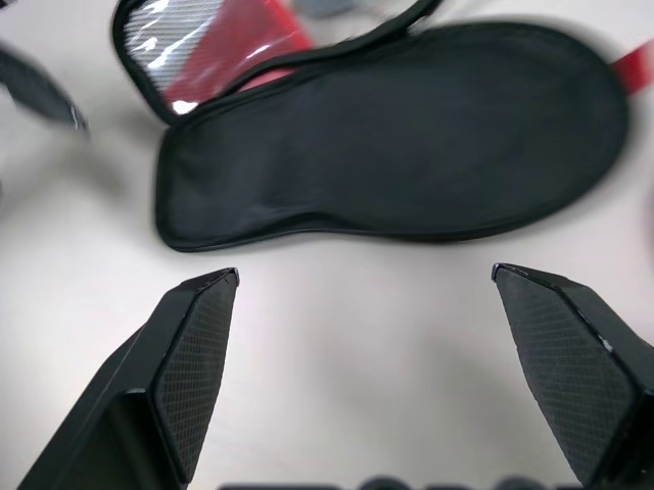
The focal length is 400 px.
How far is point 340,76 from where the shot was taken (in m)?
0.268

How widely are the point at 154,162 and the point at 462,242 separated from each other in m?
0.212

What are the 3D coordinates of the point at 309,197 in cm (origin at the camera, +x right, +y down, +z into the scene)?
(-0.7, -2.7, 22.7)

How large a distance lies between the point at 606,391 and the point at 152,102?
0.309 metres

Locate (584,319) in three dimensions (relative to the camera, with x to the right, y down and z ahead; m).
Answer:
(0.046, 0.013, 0.070)

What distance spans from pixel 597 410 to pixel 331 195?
0.172 metres

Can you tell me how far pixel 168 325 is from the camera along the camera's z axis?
70 millimetres

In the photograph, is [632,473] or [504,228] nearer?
[632,473]

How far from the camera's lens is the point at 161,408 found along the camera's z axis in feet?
0.199

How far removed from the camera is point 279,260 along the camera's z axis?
215mm

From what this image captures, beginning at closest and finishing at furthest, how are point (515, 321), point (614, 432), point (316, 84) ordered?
point (614, 432)
point (515, 321)
point (316, 84)

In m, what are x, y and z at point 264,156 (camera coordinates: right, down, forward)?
(-0.036, -0.055, 0.253)

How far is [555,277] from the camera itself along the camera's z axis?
3.35 inches

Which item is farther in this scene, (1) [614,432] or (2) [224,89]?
(2) [224,89]

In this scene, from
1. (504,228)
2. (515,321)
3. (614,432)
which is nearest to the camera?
(614,432)

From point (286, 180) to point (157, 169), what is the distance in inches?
3.83

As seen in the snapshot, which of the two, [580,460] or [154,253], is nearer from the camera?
[580,460]

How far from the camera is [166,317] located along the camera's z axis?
2.82 inches

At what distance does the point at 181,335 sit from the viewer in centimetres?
6.8

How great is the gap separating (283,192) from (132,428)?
185mm

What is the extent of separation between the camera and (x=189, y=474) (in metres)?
0.069

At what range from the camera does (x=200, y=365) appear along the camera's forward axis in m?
0.076

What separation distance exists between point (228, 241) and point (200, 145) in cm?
8.3
